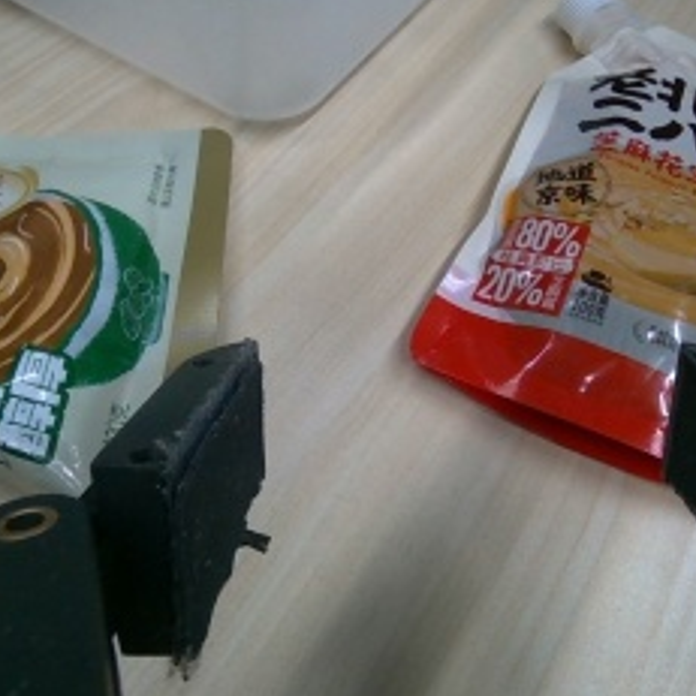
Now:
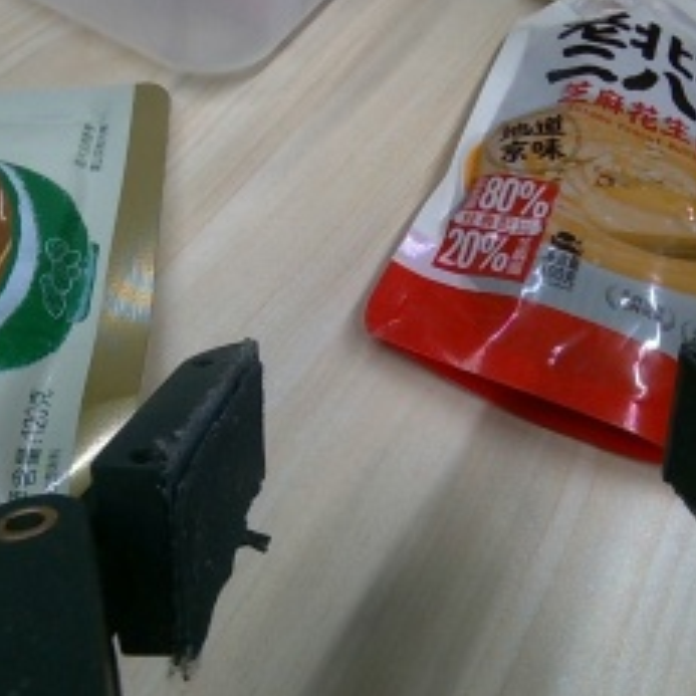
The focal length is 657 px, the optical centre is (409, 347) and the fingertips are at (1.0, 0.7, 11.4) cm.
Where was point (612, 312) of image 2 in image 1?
[639, 345]
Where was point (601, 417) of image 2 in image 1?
[627, 441]
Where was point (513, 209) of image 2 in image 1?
[548, 248]
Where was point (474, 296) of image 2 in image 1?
[511, 328]
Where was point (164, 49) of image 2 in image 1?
[225, 98]
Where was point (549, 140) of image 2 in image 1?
[581, 185]
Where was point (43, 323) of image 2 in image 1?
[122, 344]
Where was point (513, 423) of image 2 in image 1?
[547, 447]
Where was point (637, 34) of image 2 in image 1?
[663, 88]
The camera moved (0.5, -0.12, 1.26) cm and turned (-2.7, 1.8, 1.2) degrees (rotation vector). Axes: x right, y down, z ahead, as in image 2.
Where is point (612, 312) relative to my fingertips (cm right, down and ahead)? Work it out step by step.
Same point in image 1: (639, 345)
Lens distortion: small
With the camera's turn undone = (639, 345) rotated by (2.7, -1.8, -1.2) degrees = (616, 310)
Shift in x = 616 - 612 = 4 px, too small to triangulate
Depth: about 14.4 cm
Right of the camera = (x - centre x) * depth / focal length = (612 - 409) * 14.4 / 657 = 4.4 cm
Down from the camera = (y - centre y) * depth / focal length = (312 - 347) * 14.4 / 657 = -0.8 cm
From the fingertips = (right, down, depth) - fingertips = (4.4, -0.8, 14.4) - (1.0, 0.7, 11.4) = (3.4, -1.5, 3.0) cm
Between the fingers? no
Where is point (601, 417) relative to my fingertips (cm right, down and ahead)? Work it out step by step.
Same point in image 1: (627, 441)
Lens distortion: small
With the camera's turn undone = (627, 441) rotated by (2.7, -1.8, -1.2) degrees = (605, 405)
Shift in y = 405 - 417 = -12 px
Pixels from centre = 405 - 347 = 58 px
Depth = (focal length * move down - pixels from centre * move ahead) / shift = (657 * (-0.12) - 58 * 1.26) / (-12) = (-78.84 - 73.08) / (-12) = -151.92 / (-12) = 12.7 cm
Right of the camera = (x - centre x) * depth / focal length = (601 - 409) * 12.7 / 657 = 3.7 cm
Down from the camera = (y - centre y) * depth / focal length = (417 - 347) * 12.7 / 657 = 1.4 cm
From the fingertips = (right, down, depth) - fingertips = (3.7, 1.4, 12.7) - (1.0, 0.7, 11.4) = (2.7, 0.7, 1.3) cm
Between the fingers? maybe
